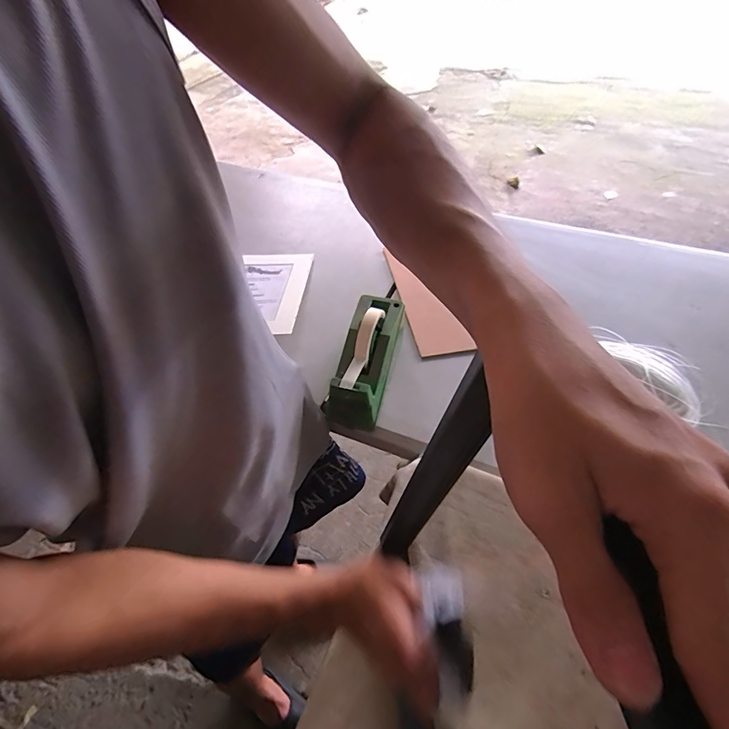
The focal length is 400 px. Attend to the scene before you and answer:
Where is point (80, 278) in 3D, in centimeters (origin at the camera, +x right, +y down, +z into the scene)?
(-12.4, -3.8, 17.5)

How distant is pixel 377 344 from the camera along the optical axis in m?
0.61

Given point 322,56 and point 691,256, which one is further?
point 691,256

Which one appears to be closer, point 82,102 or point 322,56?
point 82,102

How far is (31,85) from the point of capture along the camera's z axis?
14.1cm

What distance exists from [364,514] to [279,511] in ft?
2.67

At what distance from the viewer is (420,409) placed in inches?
25.06

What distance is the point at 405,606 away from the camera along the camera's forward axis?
12.36 inches

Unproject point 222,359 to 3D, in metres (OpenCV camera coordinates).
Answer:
(-0.110, -0.004, 0.311)

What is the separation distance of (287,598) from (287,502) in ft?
0.65

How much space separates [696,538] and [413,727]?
39.0 cm

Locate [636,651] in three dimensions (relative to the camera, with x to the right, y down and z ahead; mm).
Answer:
(78, 83, 116)

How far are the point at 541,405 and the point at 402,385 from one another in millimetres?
535

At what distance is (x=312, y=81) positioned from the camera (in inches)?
9.12

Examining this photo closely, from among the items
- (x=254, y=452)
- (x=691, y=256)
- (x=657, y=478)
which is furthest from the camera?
(x=691, y=256)

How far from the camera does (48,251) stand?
16.1 cm

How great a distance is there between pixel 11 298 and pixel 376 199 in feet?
0.66

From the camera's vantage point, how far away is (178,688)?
1016 mm

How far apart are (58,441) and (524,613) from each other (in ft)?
1.53

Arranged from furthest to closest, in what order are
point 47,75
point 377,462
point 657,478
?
1. point 377,462
2. point 47,75
3. point 657,478

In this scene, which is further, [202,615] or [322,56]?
[202,615]

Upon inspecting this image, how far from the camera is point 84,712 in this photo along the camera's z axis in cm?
97.4

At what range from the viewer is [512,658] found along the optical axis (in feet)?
1.36
